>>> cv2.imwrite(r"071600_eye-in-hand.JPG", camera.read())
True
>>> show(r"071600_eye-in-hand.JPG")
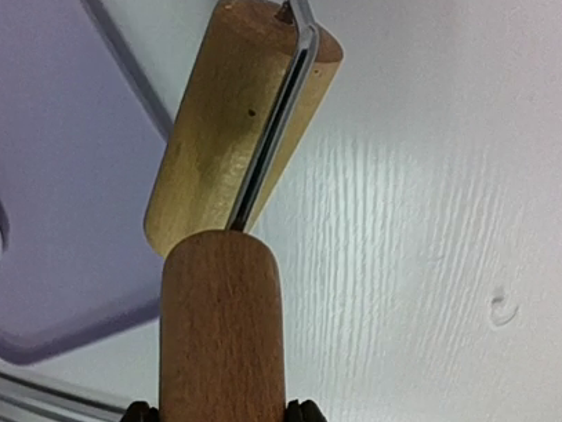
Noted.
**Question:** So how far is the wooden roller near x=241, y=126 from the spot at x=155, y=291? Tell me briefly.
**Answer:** roughly 16.5 cm

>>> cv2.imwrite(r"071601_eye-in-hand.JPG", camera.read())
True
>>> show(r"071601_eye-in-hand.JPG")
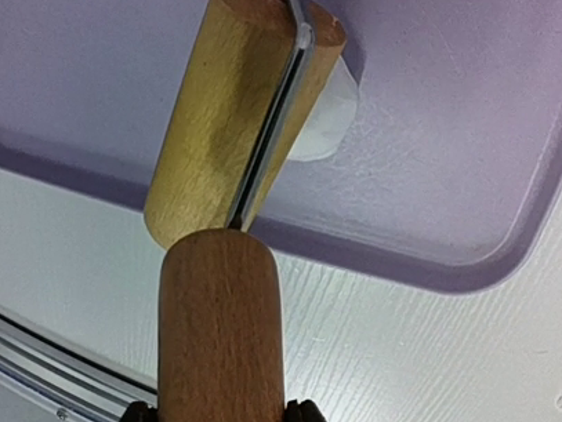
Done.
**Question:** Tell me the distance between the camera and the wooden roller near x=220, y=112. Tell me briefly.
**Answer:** The wooden roller near x=220, y=112 sits about 12.9 cm away.

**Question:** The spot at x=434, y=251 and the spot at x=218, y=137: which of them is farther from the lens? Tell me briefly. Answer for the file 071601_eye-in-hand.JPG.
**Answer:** The spot at x=434, y=251 is the farther one.

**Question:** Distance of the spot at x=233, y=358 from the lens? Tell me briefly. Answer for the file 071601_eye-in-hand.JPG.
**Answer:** Roughly 8.6 cm from the viewpoint.

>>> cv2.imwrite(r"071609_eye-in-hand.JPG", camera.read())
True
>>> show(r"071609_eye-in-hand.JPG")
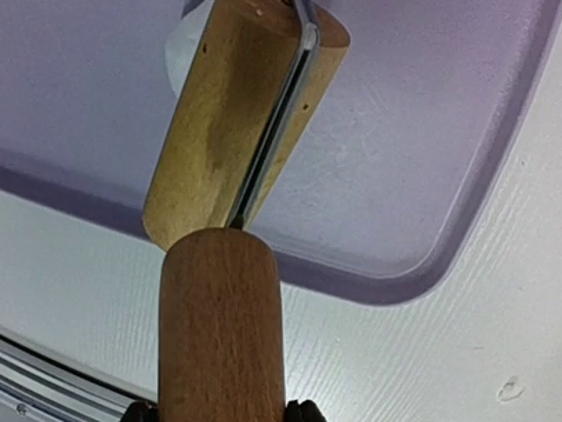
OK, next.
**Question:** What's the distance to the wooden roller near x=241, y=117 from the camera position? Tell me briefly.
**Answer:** Depth: 12.8 cm.

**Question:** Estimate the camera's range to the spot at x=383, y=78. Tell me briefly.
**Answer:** About 18.3 cm from the camera.

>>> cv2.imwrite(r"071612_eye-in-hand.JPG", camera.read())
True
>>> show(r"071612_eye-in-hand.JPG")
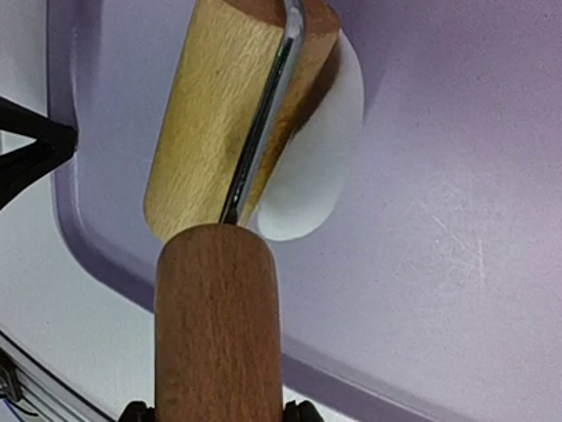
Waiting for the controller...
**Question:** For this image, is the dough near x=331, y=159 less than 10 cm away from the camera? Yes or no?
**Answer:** no

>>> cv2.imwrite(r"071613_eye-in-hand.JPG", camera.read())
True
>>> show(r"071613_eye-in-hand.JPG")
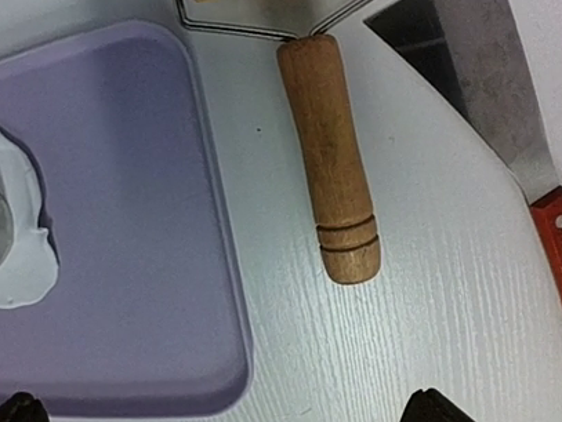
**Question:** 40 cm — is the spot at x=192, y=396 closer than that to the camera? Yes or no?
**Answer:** yes

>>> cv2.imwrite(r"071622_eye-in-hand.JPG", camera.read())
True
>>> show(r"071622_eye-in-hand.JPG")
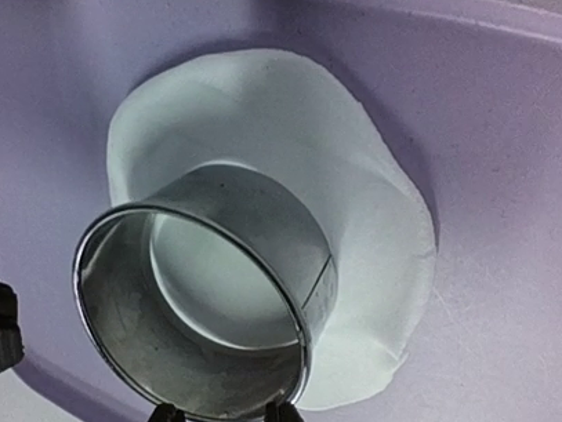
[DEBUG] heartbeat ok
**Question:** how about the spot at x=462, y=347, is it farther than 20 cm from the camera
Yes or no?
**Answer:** no

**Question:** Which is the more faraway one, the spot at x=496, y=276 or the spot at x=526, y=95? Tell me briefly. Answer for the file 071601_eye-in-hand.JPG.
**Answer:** The spot at x=496, y=276 is further.

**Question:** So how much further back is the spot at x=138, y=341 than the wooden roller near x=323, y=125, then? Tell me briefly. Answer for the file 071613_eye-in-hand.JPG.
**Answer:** Close to 5.4 cm.

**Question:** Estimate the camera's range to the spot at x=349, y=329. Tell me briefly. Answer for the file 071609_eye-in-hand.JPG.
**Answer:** It's about 25.6 cm away.

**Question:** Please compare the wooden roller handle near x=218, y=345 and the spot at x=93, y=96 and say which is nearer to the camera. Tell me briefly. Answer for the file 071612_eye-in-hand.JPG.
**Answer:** The wooden roller handle near x=218, y=345 is nearer the lens.

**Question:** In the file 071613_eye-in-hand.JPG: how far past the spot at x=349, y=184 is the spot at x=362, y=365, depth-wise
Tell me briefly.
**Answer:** 4.5 cm, approximately.

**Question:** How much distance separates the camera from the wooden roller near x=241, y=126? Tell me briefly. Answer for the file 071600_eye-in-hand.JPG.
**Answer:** The wooden roller near x=241, y=126 sits about 13.0 cm away.

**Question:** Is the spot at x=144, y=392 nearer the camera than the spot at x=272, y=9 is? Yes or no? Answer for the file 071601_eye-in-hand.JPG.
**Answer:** no

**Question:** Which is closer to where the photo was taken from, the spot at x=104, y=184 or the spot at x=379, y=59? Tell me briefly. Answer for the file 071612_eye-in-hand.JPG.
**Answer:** That's the spot at x=379, y=59.

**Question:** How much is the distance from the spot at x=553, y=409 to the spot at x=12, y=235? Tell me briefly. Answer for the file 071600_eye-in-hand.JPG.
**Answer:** Approximately 36.9 cm.

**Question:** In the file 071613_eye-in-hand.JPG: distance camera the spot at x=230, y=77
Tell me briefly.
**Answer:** 23.1 cm.

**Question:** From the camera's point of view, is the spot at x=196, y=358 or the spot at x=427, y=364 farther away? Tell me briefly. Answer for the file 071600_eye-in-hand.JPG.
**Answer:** The farther one is the spot at x=427, y=364.

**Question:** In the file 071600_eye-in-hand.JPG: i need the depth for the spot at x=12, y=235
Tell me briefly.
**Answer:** 27.0 cm, roughly.

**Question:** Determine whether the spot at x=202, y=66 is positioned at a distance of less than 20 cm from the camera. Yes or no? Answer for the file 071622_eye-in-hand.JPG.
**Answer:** yes

